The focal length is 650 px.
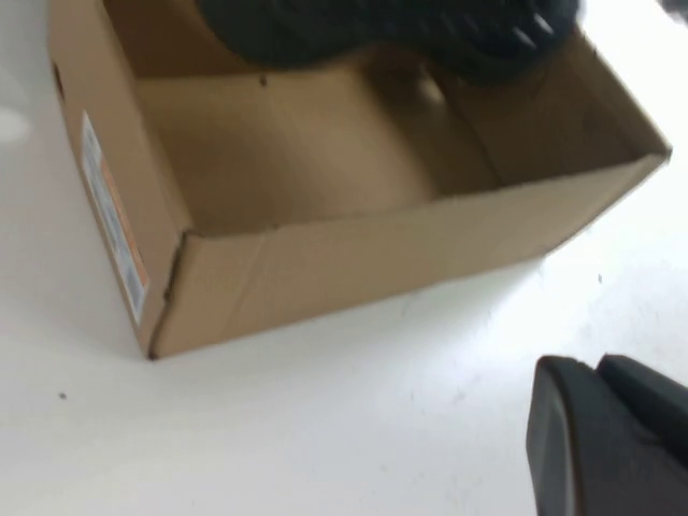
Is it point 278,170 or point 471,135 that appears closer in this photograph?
point 278,170

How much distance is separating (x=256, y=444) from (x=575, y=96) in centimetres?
30.6

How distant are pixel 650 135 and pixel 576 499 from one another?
1.268ft

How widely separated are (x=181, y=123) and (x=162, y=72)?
4.0cm

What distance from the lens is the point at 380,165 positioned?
47.9cm

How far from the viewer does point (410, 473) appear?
36.3 cm

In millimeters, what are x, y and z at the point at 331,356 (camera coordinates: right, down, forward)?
(-5, 53, 384)

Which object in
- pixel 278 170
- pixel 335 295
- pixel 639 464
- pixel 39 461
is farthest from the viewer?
pixel 278 170

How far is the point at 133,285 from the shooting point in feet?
1.067

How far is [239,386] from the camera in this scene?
0.356 metres

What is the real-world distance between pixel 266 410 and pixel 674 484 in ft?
0.976

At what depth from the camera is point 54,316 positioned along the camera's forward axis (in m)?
0.345

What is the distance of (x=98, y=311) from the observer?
1.161ft

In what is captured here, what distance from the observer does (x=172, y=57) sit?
438 mm

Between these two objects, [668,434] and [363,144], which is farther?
[363,144]

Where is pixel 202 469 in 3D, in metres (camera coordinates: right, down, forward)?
(-0.068, 0.102, 0.327)

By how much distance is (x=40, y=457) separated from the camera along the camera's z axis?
308 millimetres

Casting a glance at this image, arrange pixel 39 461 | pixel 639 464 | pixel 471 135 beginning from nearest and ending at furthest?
pixel 639 464 < pixel 39 461 < pixel 471 135

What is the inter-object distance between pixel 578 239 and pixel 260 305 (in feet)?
0.943

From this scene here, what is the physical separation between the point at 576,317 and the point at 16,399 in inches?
14.05

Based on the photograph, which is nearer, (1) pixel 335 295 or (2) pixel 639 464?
(2) pixel 639 464

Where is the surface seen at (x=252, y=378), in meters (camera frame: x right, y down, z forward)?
(-0.048, 0.063, 0.361)

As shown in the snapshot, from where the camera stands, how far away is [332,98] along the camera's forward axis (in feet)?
1.637
